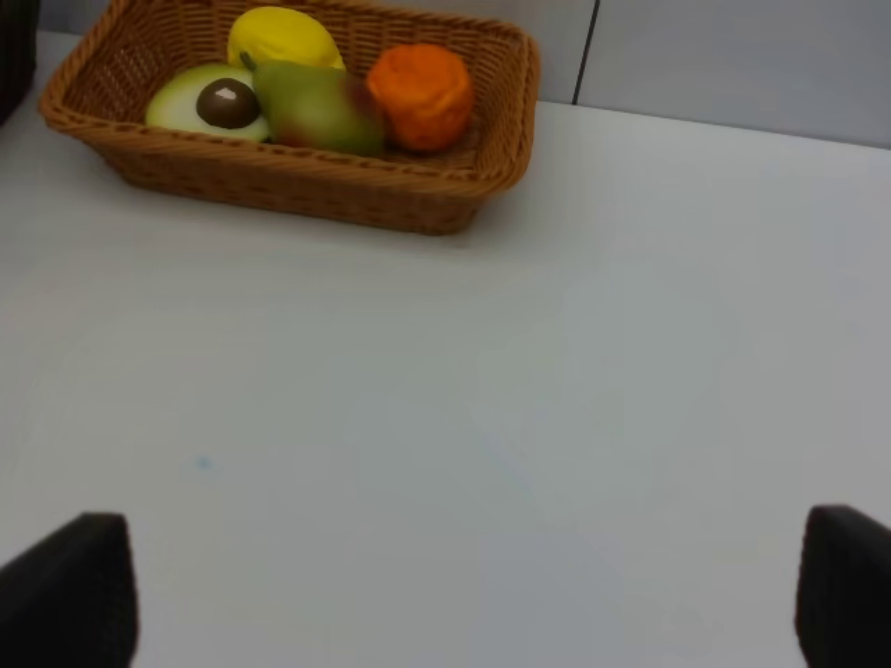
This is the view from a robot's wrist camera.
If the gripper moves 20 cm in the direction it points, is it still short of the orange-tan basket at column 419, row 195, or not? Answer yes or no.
yes
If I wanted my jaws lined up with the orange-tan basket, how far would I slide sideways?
1.7 cm to the left
